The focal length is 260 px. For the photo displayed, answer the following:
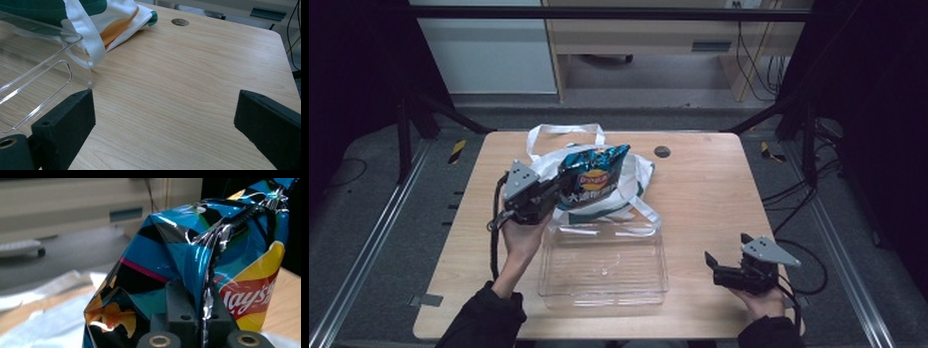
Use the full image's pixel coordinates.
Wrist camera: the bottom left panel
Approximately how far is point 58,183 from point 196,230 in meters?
1.34

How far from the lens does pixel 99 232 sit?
88.27 inches

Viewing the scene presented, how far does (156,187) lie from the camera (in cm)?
158.9

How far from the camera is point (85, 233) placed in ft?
7.21

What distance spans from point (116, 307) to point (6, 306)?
1.186 ft

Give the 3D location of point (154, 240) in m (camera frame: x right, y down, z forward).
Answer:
(0.002, -0.011, 0.129)

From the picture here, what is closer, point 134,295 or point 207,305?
point 207,305

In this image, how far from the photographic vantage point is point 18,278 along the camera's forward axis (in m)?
1.59

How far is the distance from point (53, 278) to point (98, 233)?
71.3 centimetres

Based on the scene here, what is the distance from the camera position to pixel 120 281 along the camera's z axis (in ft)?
0.47

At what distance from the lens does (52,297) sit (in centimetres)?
46.9

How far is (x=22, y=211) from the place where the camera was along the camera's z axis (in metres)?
1.30

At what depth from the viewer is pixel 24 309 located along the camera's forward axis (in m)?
0.44

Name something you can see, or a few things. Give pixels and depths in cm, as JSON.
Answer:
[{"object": "chip bag", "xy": [188, 266], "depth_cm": 10.1}]

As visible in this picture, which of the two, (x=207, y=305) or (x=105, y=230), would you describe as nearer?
(x=207, y=305)

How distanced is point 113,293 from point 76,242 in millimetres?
1994

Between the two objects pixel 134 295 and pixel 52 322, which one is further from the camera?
pixel 52 322

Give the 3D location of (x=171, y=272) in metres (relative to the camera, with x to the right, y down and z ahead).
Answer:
(0.010, 0.005, 0.127)
